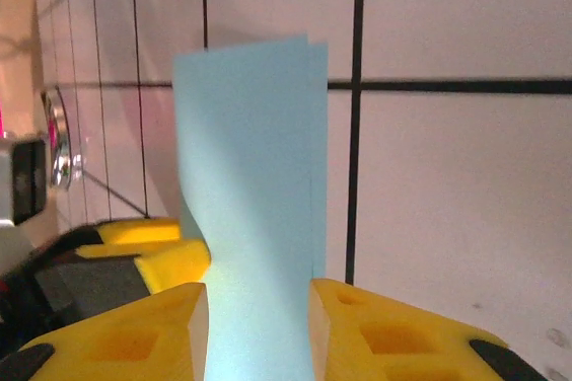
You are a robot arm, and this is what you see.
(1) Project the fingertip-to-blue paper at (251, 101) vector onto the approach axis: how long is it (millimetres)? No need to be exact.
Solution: 106 millimetres
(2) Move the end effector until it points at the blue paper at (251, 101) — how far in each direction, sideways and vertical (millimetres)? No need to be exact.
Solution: 1 millimetre left / 12 millimetres up
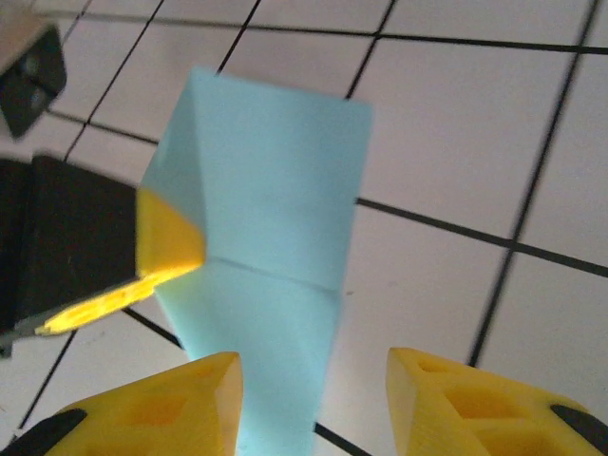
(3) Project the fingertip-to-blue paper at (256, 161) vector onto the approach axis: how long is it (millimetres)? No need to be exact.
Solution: 142 millimetres
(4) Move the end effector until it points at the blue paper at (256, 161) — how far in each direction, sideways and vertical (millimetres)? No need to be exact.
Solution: 29 millimetres left / 13 millimetres up
